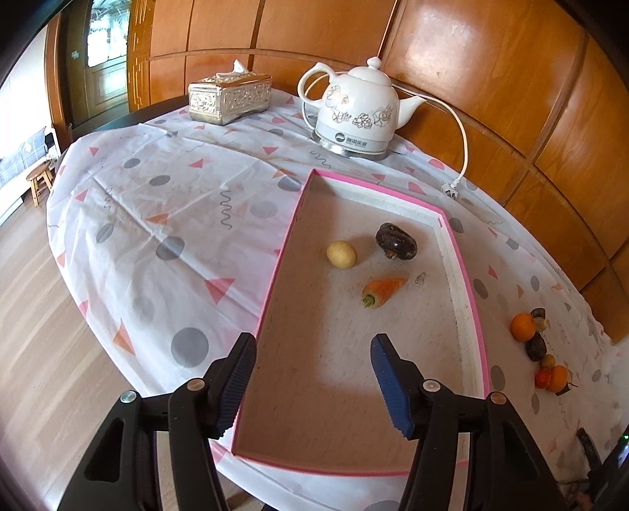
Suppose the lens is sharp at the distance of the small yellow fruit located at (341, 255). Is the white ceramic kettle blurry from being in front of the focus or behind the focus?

Behind the focus

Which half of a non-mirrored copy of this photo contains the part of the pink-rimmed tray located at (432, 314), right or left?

Right

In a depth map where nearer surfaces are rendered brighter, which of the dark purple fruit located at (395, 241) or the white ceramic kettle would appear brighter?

The dark purple fruit

